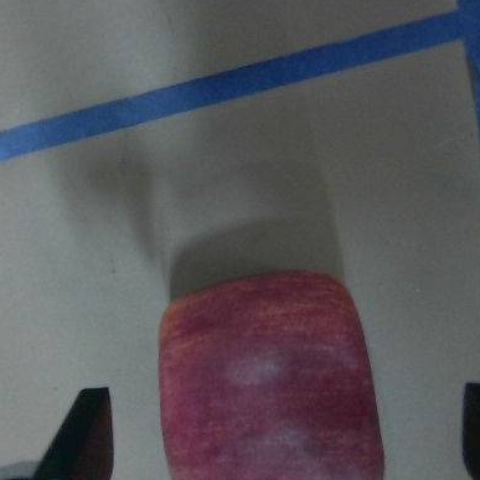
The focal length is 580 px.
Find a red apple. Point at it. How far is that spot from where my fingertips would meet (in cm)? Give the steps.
Where the fingertips would meet: pixel (283, 398), depth ~ 16.0 cm
Red apple: pixel (267, 382), depth ~ 17.9 cm
Ahead = object depth - fingertip depth = 17.9 - 16.0 = 1.9 cm
Right of the fingertips ~ -0.4 cm
Down from the fingertips ~ 0.2 cm
Distance = sqrt(ahead**2 + right**2 + down**2) = sqrt(1.9**2 + (-0.4)**2 + 0.2**2) = 2.0 cm
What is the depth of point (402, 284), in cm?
21.8
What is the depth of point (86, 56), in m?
0.191
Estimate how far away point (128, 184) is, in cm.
20.3
